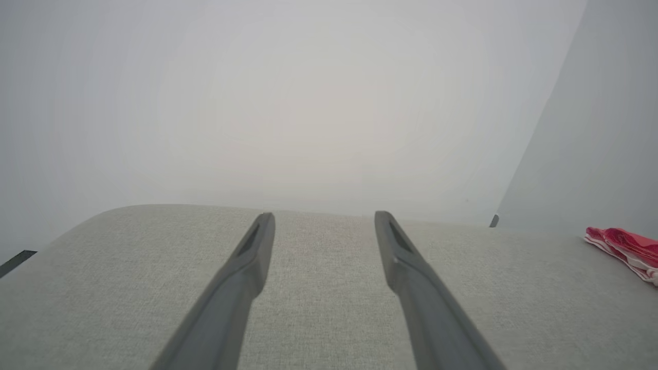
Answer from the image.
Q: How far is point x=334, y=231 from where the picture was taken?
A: about 0.376 meters
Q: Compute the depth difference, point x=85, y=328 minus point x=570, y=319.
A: about -0.047 meters
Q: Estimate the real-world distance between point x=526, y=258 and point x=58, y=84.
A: about 0.970 meters
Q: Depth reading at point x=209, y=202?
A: about 0.663 meters
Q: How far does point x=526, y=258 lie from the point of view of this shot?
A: about 0.356 meters
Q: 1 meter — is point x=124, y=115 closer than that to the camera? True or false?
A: true
